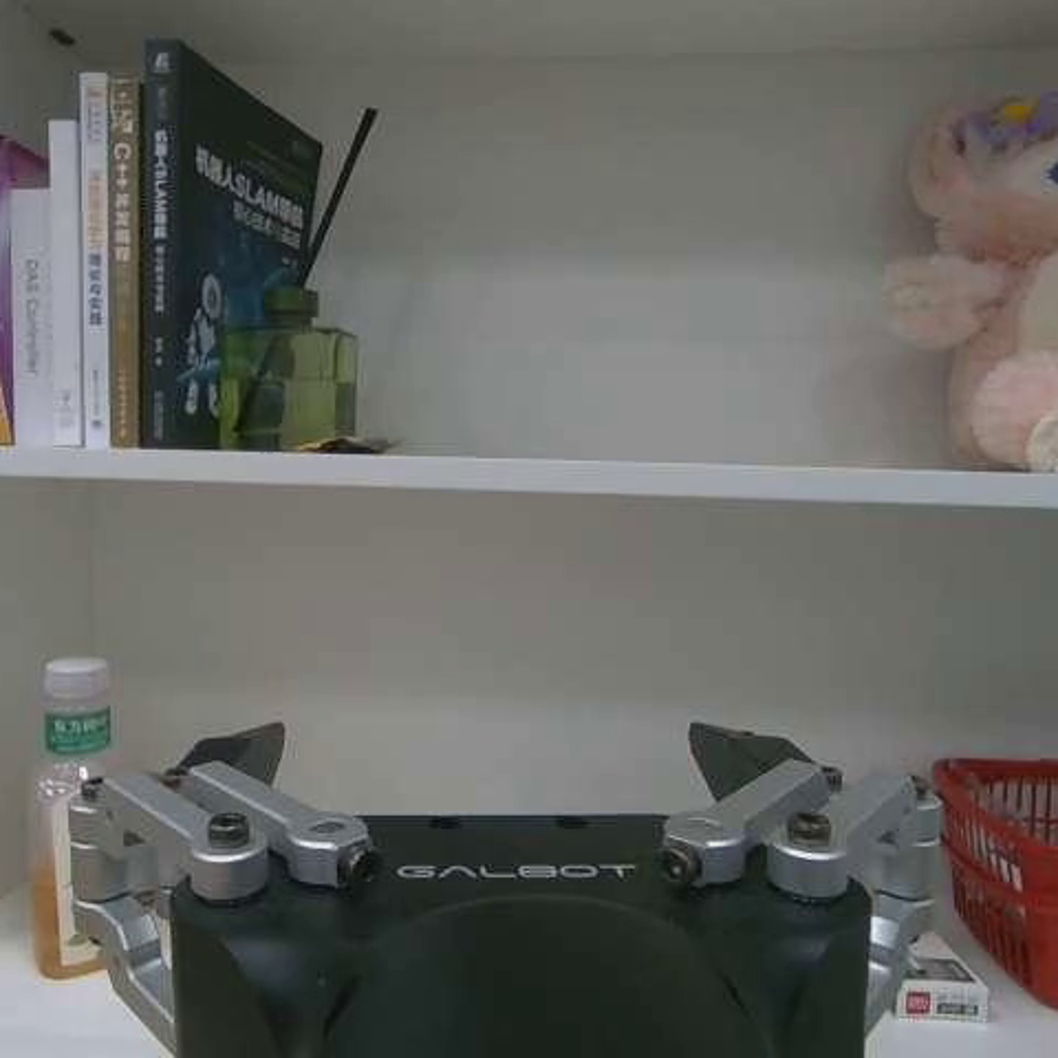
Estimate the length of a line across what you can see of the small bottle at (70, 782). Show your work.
True size ~ 20.7 cm
Endpoints: (61, 978), (76, 658)
Apparent size = sqrt((76 - 61)**2 + (978 - 658)**2) = 320 px
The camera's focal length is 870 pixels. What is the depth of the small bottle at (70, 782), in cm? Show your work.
Distance from the camera = focal length * true size / apparent size = 870 * 20.7 / 320 = 56.3 cm
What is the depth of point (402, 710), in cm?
75.5
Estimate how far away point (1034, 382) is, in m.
0.518
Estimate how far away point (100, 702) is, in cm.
56.9
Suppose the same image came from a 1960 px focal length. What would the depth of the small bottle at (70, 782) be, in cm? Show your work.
Distance from the camera = focal length * true size / apparent size = 1960 * 20.7 / 320 = 126.8 cm
